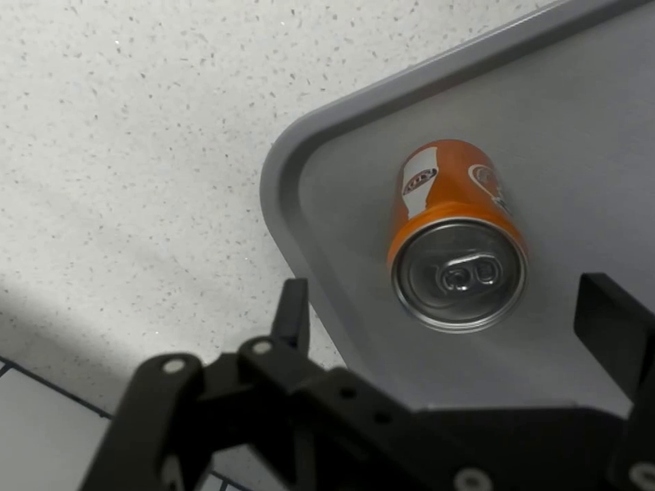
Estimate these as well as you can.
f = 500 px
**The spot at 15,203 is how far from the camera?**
I'd say 13.4 in.

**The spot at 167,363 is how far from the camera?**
I'd say 4.3 in.

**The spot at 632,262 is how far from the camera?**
I'd say 11.4 in.

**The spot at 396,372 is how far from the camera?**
I'd say 14.0 in.

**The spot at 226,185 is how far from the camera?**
I'd say 12.3 in.

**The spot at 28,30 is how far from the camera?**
I'd say 11.2 in.

